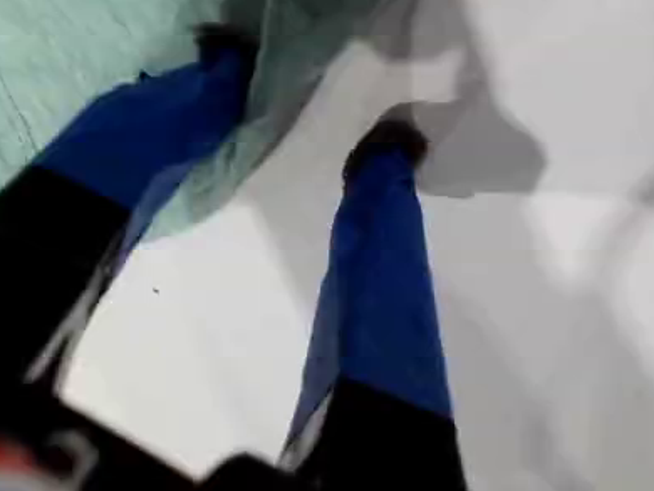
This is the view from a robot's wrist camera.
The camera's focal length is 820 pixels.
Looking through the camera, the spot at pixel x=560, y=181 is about 5.3in away.
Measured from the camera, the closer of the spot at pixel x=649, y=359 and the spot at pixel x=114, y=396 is the spot at pixel x=649, y=359.
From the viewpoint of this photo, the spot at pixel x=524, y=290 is 5.9in away.
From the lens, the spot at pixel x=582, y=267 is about 5.6in away.
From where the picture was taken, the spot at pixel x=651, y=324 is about 5.6in away.
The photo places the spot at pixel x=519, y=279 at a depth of 5.9in.
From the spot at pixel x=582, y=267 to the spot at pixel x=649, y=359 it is 0.8in.
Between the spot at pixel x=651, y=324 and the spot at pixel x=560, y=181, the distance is 1.2in.
